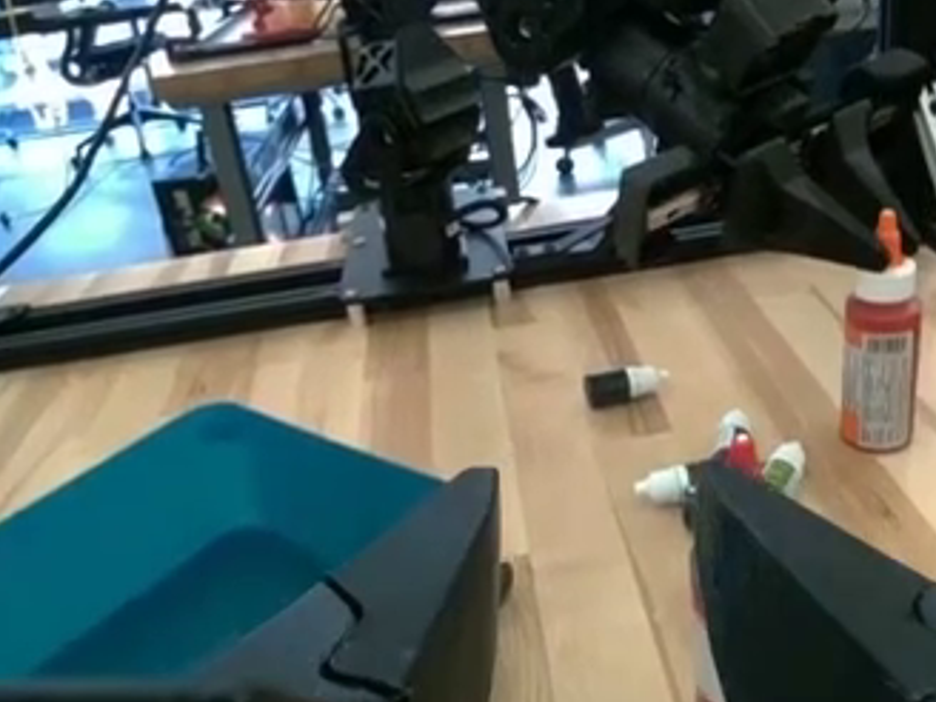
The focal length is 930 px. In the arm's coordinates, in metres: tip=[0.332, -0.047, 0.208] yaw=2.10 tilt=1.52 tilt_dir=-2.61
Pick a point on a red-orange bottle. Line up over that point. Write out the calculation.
Red-orange bottle: at (886, 301)
Going straight down, the gripper lands: below the image
Gap right in the image: about 0.146 m
Gap up in the image: about 0.306 m
Image right, in the arm's axes = (cos(yaw), sin(yaw)) = (cos(2.10), sin(2.10)) = (-0.505, 0.863)
Image up, in the arm's axes = (-sin(yaw), cos(yaw)) = (-0.863, -0.505)
Move = gap right * image right + gap up * image up = 0.146 * (-0.505, 0.863) + 0.306 * (-0.863, -0.505) = (-0.338, -0.029) m
Goal = tip + move = (0.332, -0.047) + (-0.338, -0.029) = (-0.006, -0.076) m
Length of the move = sqrt((-0.338)^2 + (-0.029)^2) = 0.339 m
Lined up already (within 0.02 m)? 0.339 >= 0.02, so no
